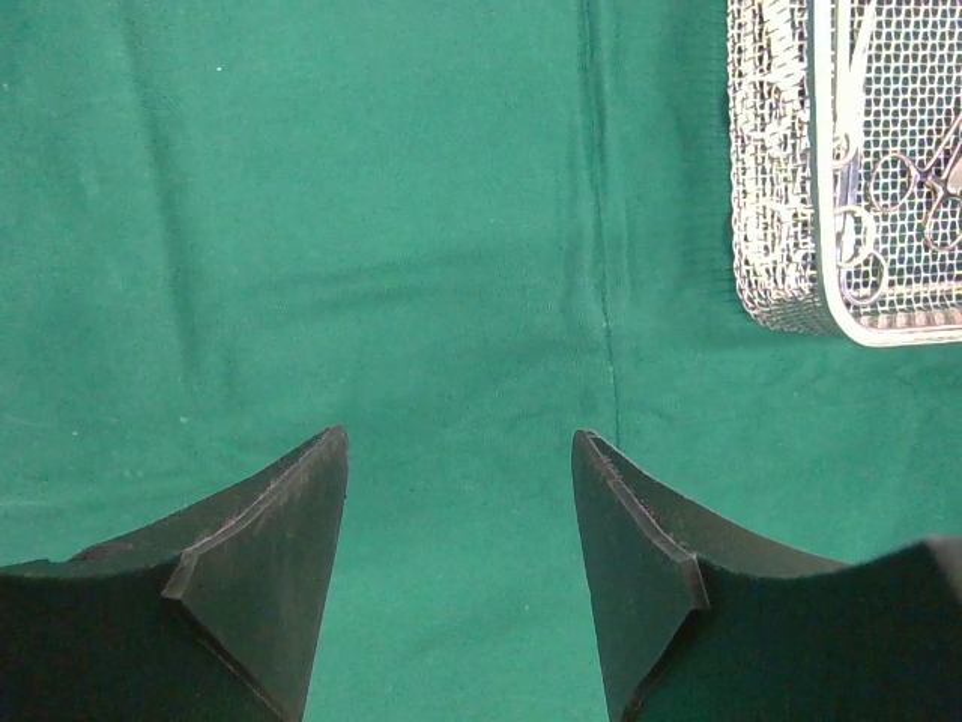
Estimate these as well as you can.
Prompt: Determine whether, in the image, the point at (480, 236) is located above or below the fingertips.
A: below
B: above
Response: B: above

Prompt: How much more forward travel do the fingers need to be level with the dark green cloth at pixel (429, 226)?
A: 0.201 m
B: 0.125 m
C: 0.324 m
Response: B: 0.125 m

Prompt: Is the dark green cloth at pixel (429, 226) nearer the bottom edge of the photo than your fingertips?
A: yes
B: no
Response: B: no

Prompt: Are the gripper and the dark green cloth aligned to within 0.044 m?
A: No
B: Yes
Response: B: Yes

